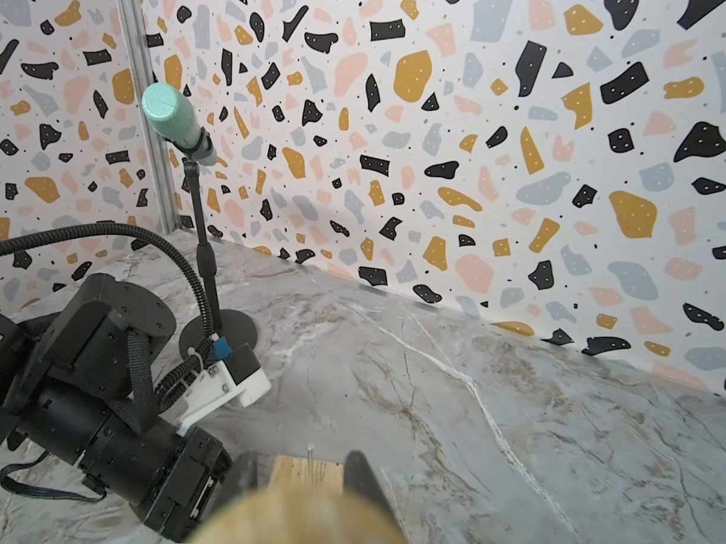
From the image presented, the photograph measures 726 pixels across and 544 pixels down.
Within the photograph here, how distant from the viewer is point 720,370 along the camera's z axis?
57.5cm

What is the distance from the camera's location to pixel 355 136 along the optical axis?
2.146ft

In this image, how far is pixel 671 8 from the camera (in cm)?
45.0

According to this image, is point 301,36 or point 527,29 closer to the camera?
point 527,29

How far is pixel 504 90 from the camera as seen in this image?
543 millimetres

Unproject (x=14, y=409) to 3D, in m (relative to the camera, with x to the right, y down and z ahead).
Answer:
(-0.222, 0.082, 0.231)

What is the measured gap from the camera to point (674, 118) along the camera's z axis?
0.487 meters

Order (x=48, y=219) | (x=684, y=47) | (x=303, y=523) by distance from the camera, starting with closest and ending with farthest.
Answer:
1. (x=303, y=523)
2. (x=684, y=47)
3. (x=48, y=219)

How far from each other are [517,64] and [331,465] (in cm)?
55.2

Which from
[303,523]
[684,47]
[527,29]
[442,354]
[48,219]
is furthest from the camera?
[48,219]

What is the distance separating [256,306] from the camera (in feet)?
2.160

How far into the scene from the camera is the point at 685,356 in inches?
23.04

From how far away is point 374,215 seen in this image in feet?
2.299

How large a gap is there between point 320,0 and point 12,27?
514 millimetres

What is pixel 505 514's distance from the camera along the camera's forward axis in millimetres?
414

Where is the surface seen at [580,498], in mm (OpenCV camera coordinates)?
(201, 199, 435)

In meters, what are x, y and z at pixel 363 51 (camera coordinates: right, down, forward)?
(-0.002, -0.308, 0.591)

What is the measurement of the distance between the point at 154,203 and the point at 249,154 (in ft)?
1.008

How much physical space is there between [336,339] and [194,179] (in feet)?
0.962

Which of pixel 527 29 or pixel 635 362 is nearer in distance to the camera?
pixel 527 29

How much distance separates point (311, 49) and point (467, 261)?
0.399 metres

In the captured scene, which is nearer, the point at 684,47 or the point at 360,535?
the point at 360,535

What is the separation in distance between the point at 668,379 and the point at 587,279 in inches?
5.95
